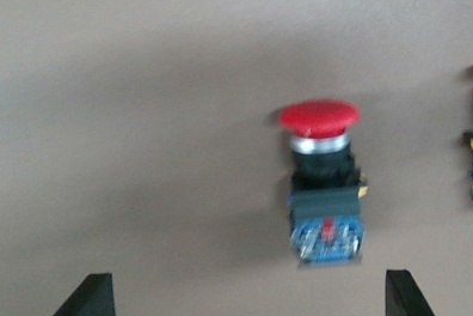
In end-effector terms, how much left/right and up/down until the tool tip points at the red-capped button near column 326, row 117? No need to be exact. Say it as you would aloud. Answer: right: three centimetres and up: five centimetres
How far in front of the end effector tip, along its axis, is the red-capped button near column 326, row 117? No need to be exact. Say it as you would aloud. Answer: six centimetres
